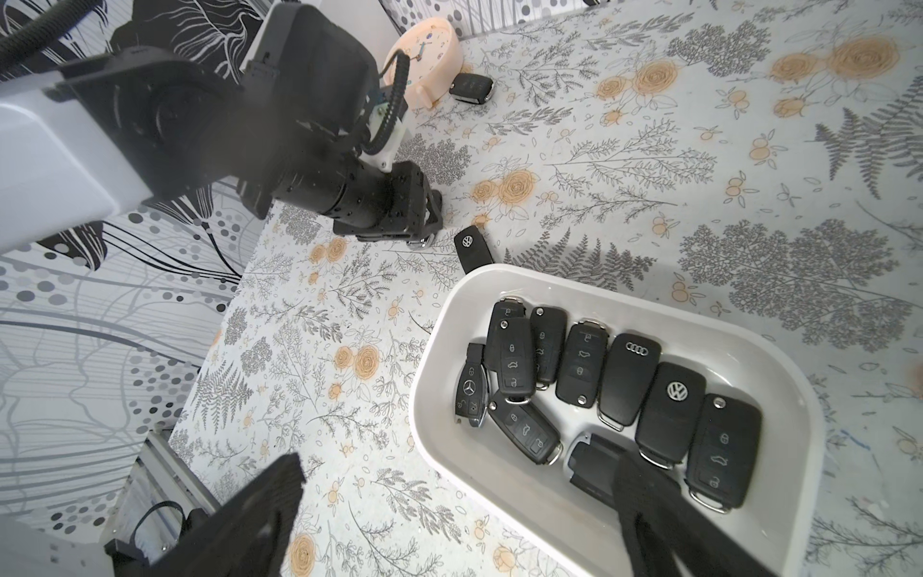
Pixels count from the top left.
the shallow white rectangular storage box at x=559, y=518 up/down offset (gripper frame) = 16.5 cm down
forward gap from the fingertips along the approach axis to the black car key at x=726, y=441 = 8.9 cm
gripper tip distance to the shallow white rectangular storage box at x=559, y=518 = 20.1 cm
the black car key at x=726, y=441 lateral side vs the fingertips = Right
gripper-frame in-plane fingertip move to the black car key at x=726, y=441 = 17.8 cm right, then 9.3 cm down
